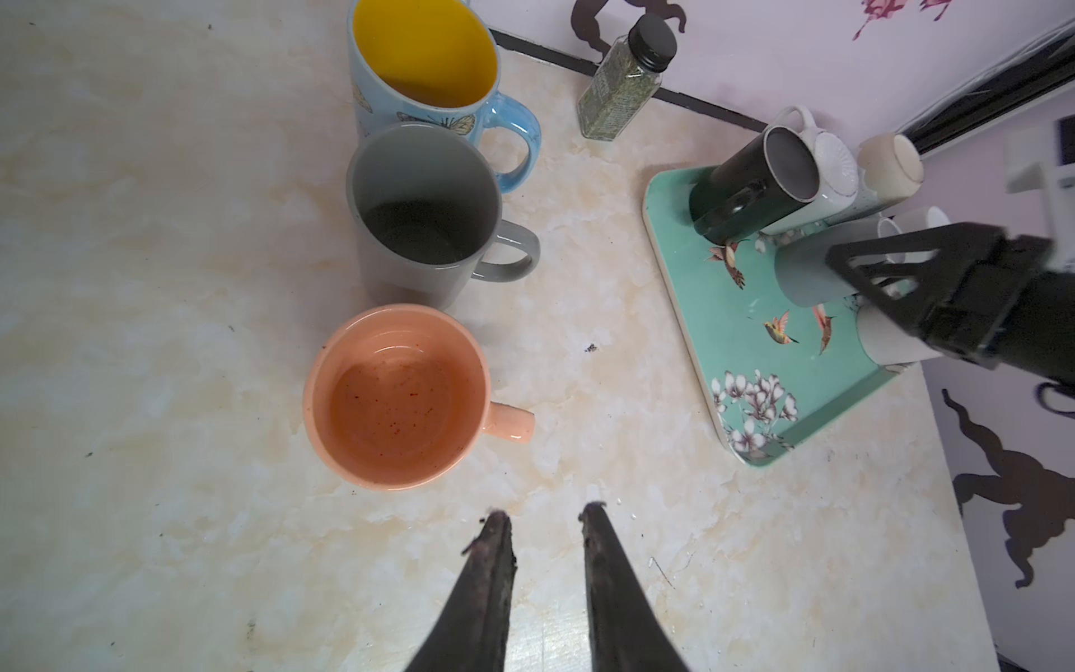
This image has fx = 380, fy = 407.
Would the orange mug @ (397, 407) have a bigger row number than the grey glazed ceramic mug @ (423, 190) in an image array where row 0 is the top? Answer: Yes.
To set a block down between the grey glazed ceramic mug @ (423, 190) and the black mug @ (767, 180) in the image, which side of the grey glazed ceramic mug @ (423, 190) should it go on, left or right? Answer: Right.
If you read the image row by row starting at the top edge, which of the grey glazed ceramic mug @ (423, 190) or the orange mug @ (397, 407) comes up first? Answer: The grey glazed ceramic mug.
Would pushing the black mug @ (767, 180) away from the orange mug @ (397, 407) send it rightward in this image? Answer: Yes.
